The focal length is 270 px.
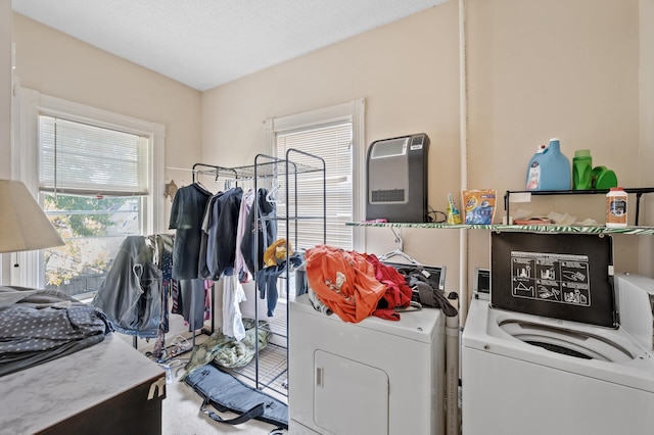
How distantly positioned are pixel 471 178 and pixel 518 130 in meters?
0.38

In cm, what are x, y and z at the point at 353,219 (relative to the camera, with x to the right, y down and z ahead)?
(22, 1, 230)

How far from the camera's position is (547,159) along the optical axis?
57.9 inches

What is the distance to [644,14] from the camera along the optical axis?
54.1 inches

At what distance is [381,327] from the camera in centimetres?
125

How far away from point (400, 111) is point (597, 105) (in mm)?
1108

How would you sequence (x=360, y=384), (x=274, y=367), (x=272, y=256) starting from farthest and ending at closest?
(x=274, y=367) → (x=272, y=256) → (x=360, y=384)

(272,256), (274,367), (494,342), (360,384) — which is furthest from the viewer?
(274,367)

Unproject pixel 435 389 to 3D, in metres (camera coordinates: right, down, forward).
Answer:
(0.51, 0.80, 1.26)

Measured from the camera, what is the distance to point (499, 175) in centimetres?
175

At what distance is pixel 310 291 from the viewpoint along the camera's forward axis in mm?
1527

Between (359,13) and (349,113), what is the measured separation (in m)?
0.69

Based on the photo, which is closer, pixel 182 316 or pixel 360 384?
pixel 360 384

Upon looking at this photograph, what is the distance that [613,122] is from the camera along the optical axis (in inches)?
57.3

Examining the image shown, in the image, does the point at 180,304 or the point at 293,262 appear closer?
the point at 293,262

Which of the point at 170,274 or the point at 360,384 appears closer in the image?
the point at 360,384

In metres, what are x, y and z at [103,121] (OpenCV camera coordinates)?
(-2.01, -0.87, 2.43)

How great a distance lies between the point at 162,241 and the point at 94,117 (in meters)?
1.22

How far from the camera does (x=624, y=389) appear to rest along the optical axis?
877 mm

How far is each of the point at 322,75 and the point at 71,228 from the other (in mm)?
2542

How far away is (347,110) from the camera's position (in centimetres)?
227

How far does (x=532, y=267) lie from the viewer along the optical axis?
1.45 metres

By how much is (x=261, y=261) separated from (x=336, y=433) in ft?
4.01
